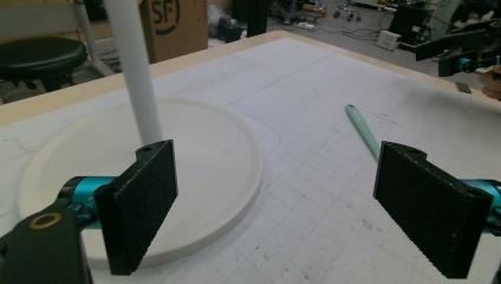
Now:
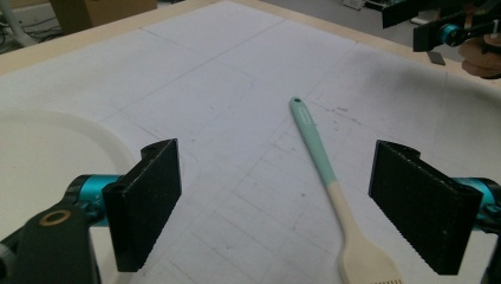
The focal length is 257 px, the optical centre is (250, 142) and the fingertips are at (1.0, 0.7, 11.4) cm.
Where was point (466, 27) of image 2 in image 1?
[477, 60]
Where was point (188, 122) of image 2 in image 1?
[277, 113]
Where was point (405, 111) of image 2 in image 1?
[434, 120]
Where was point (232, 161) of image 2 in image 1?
[310, 137]
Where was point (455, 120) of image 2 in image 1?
[475, 128]
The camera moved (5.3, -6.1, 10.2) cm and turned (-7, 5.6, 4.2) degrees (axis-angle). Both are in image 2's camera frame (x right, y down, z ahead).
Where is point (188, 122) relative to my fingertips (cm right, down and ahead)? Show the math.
Match in image 1: (277, 113)
Lens distortion: small
Corrected for the turn = (277, 113) rotated by (7, -5.6, -4.2) degrees = (249, 80)
Parallax in x = 249 - 188 = 61 px
Pixels from centre = 249 - 250 = -1 px
Depth = (focal length * move right - pixels from centre * move ahead) / parallax = (257 * 5.3 - (-1) * 10.2) / 61 = (1362.1 - (-10.2)) / 61 = 1372.3 / 61 = 22.5 cm
Right of the camera = (x - centre x) * depth / focal length = (188 - 250) * 22.5 / 257 = -5.4 cm
Down from the camera = (y - centre y) * depth / focal length = (122 - 142) * 22.5 / 257 = -1.8 cm
From the fingertips = (right, down, depth) - fingertips = (-5.4, -1.8, 22.5) - (1.0, 0.7, 11.4) = (-6.4, -2.5, 11.1) cm
Between the fingers? no
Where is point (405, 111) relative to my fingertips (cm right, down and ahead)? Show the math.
Match in image 1: (434, 120)
Lens distortion: small
Corrected for the turn = (434, 120) rotated by (7, -5.6, -4.2) degrees = (399, 78)
Parallax in y = 78 - 111 = -33 px
Pixels from centre = 78 - 142 = -64 px
Depth = (focal length * move down - pixels from centre * move ahead) / parallax = (257 * (-6.1) - (-64) * 10.2) / (-33) = (-1567.7 - (-652.8)) / (-33) = -914.9 / (-33) = 27.7 cm
Right of the camera = (x - centre x) * depth / focal length = (405 - 250) * 27.7 / 257 = 16.7 cm
Down from the camera = (y - centre y) * depth / focal length = (111 - 142) * 27.7 / 257 = -3.3 cm
From the fingertips = (right, down, depth) - fingertips = (16.7, -3.3, 27.7) - (1.0, 0.7, 11.4) = (15.7, -4.0, 16.3) cm
Between the fingers? no
